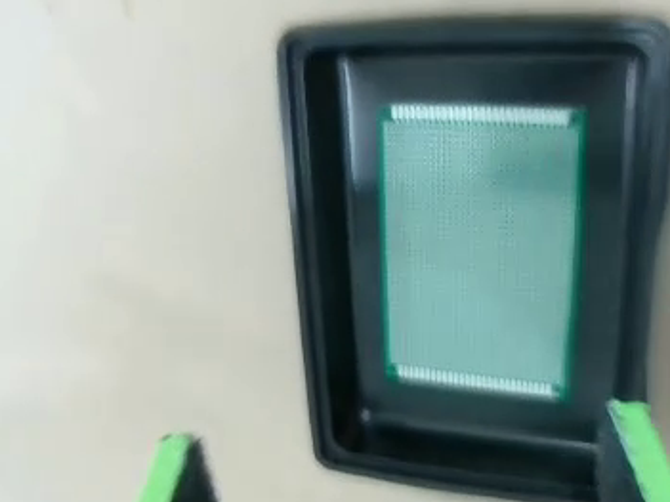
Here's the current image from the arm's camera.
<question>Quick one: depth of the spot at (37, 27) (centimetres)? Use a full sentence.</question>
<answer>Along the camera's viewing axis, the spot at (37, 27) is 33.2 cm out.</answer>
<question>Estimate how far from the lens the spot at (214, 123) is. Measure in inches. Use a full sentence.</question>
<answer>From the viewpoint of this photo, the spot at (214, 123) is 11.9 in away.</answer>
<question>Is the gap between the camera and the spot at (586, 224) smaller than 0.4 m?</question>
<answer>yes</answer>
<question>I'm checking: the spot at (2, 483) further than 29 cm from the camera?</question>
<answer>yes</answer>
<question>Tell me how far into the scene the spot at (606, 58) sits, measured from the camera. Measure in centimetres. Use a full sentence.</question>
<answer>Measured from the camera, the spot at (606, 58) is 22.4 cm away.</answer>
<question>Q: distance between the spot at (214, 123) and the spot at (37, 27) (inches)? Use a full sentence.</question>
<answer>Taking depth into account, the spot at (214, 123) and the spot at (37, 27) are 5.0 in apart.</answer>
